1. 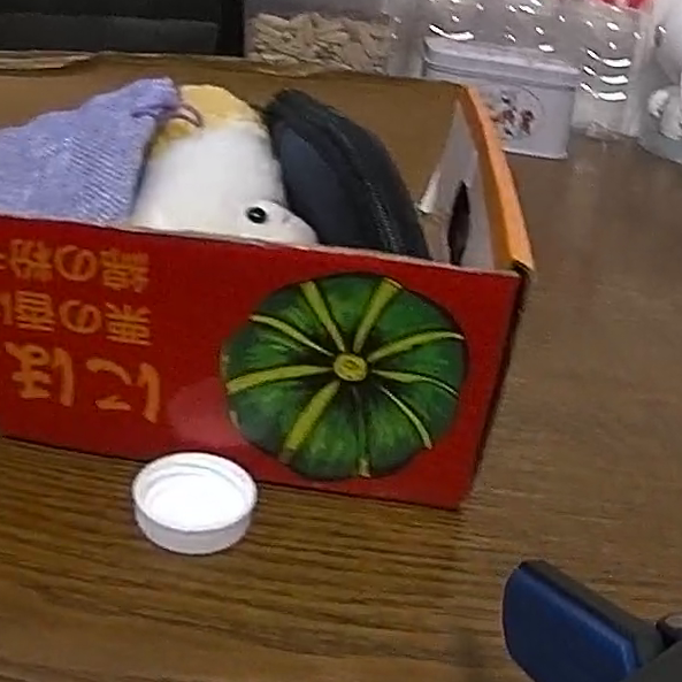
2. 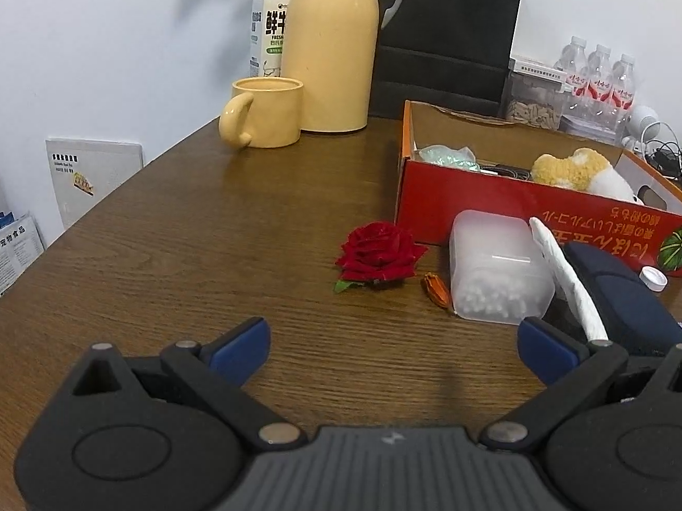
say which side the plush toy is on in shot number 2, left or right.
right
